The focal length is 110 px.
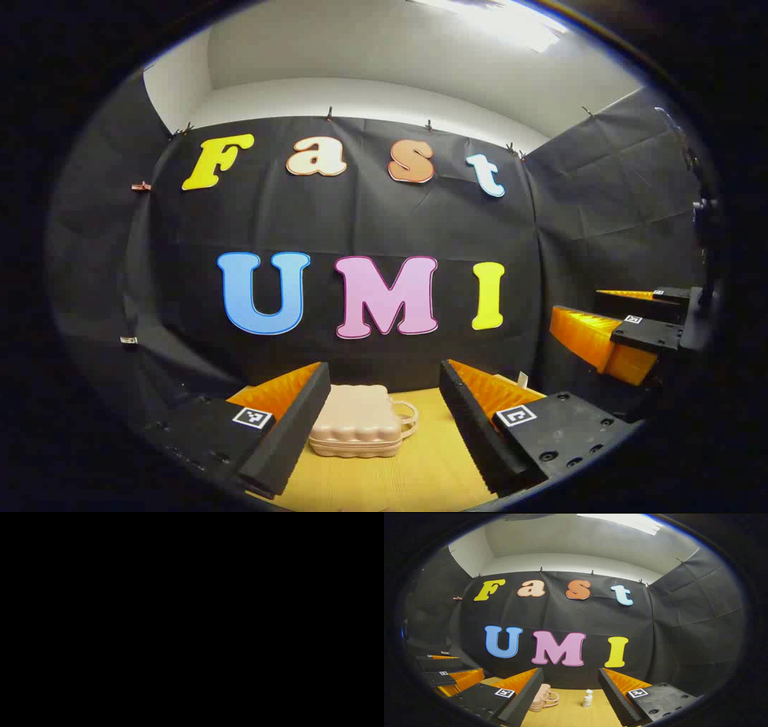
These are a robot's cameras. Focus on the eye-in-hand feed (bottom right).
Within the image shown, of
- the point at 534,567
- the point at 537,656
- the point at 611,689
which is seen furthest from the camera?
the point at 534,567

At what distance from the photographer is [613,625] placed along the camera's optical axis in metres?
0.790

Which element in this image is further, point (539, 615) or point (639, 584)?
point (639, 584)

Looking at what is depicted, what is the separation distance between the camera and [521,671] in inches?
25.48

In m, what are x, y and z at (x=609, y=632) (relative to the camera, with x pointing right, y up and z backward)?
(0.246, -0.101, -0.773)

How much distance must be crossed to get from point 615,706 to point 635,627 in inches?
34.47

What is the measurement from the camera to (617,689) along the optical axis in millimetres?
74

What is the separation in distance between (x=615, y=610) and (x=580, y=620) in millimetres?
292

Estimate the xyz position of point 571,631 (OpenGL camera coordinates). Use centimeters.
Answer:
(-3.3, -9.1, -74.8)

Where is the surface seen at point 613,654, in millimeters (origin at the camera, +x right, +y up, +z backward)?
(277, -289, -734)

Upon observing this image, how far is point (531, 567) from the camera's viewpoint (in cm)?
125.1

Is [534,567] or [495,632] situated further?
[534,567]

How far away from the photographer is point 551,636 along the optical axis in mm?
722

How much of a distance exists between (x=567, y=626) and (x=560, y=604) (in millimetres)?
196

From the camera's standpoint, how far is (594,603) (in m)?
0.824

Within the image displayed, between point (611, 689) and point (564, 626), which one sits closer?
point (611, 689)

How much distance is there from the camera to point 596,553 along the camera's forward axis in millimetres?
1704

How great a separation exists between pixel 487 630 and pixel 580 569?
1.472m

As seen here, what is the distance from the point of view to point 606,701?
1.714 ft

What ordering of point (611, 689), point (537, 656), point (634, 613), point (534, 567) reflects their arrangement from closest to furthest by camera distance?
1. point (611, 689)
2. point (537, 656)
3. point (634, 613)
4. point (534, 567)

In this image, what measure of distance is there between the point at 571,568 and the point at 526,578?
81.7 cm

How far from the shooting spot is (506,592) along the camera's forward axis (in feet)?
2.572

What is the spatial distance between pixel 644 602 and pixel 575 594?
2.193ft
